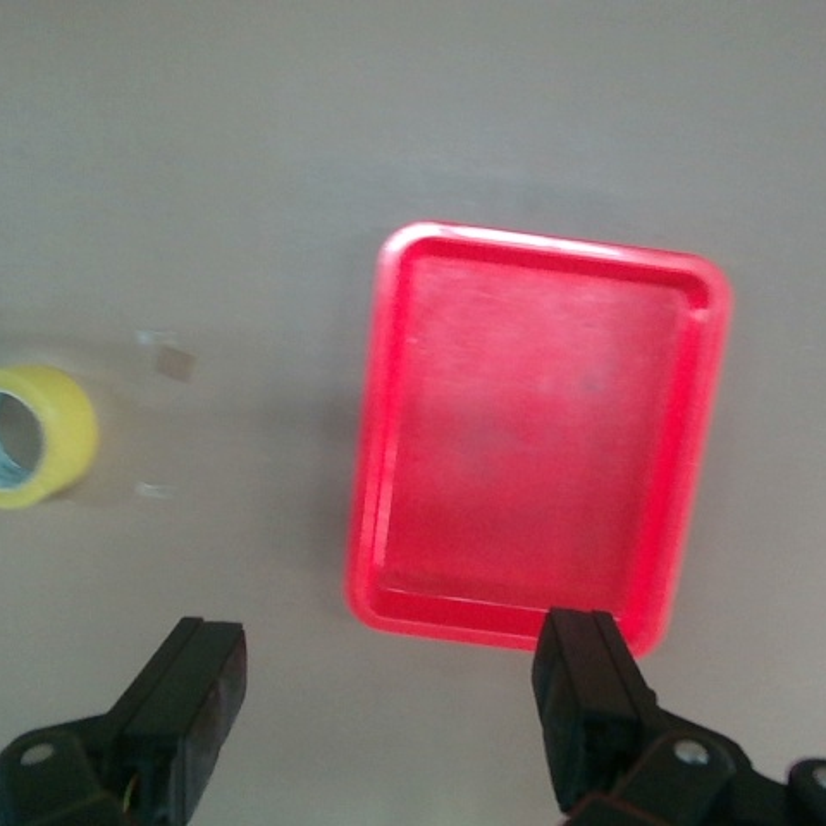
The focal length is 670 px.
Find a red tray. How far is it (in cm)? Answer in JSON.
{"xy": [537, 429], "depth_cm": 54.7}
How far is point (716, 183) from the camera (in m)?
0.507
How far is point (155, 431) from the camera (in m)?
0.561
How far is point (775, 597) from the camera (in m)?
0.567
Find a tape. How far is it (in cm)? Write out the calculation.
Location: (50, 453)
Edges: (13, 365), (13, 508)
Apparent span = 508 - 365 = 143 px
Real span ~ 11.4 cm
Distance from the camera = focal length * real span / apparent span = 670 * 11.4 / 143 = 53.4 cm
